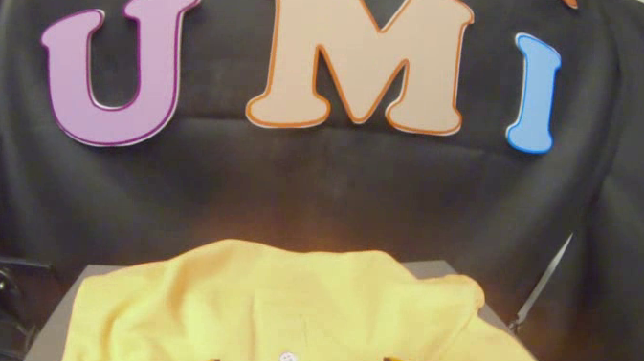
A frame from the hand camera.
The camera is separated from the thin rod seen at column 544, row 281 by 30 in.
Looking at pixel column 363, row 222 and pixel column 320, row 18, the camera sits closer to pixel column 320, row 18.
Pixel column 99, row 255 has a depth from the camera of 19 in.
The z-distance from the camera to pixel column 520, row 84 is 18 in.
